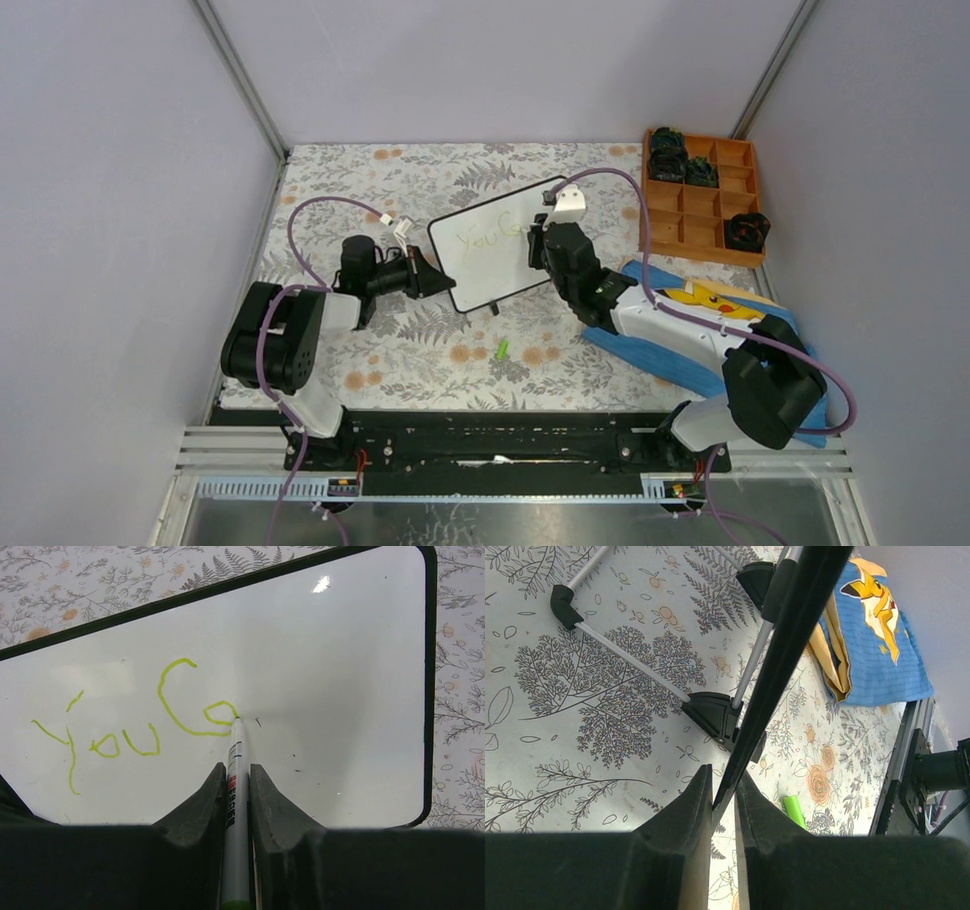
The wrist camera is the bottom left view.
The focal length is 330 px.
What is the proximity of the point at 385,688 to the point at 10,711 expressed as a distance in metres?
0.232

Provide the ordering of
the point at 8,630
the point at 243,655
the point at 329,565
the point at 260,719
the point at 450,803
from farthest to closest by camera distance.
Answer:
1. the point at 8,630
2. the point at 450,803
3. the point at 260,719
4. the point at 243,655
5. the point at 329,565

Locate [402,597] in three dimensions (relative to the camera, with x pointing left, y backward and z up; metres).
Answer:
(-0.083, -0.171, 0.068)

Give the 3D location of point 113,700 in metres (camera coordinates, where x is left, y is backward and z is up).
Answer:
(0.078, -0.199, 0.017)

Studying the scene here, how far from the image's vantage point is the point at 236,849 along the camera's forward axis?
9.5cm

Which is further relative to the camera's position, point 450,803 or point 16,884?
point 450,803

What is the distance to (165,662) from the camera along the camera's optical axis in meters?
0.189

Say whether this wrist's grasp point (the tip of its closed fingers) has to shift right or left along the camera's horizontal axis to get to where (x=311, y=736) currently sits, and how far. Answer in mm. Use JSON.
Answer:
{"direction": "right", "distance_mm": 47}

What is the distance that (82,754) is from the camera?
0.218 meters

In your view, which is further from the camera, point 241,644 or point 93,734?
point 93,734

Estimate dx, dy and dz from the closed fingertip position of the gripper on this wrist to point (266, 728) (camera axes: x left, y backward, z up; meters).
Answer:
(-0.017, -0.064, 0.020)

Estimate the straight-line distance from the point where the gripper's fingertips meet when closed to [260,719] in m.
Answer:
0.067

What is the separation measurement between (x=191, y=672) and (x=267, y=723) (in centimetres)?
5.8

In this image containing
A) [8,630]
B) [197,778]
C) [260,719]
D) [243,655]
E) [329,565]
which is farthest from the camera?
[8,630]

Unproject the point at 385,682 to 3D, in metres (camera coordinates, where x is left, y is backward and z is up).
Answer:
(-0.087, -0.199, 0.027)

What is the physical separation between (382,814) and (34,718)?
249 millimetres

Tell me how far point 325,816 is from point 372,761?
5.7 centimetres

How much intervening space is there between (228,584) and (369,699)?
11.0cm

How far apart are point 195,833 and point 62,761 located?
183 millimetres

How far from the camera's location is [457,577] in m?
0.378

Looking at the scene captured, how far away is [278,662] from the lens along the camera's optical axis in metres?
0.193

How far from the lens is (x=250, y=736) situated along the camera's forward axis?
0.216 meters

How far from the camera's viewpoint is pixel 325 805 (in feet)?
0.803

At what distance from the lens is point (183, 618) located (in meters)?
0.177

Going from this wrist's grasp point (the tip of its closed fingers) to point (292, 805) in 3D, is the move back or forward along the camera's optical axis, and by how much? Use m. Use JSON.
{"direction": "back", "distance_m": 0.053}

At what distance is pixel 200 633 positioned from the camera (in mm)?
182
